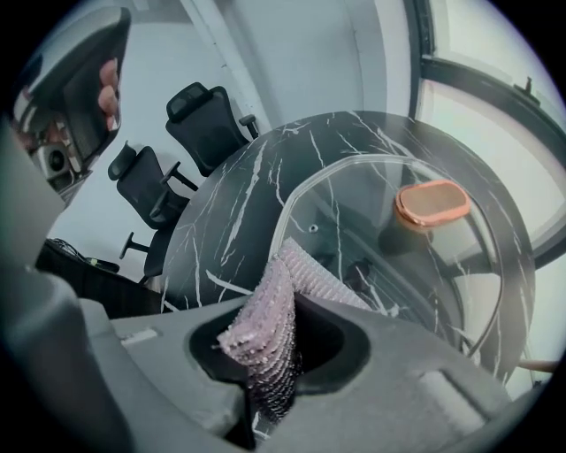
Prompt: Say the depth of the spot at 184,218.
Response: I'd estimate 30.1 cm.

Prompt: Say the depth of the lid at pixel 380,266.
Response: I'd estimate 11.6 cm.

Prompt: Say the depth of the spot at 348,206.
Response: I'd estimate 16.5 cm.

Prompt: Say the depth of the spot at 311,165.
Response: I'd estimate 23.5 cm.

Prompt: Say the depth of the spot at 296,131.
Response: I'd estimate 35.5 cm.

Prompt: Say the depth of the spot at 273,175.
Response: I'd estimate 25.5 cm.

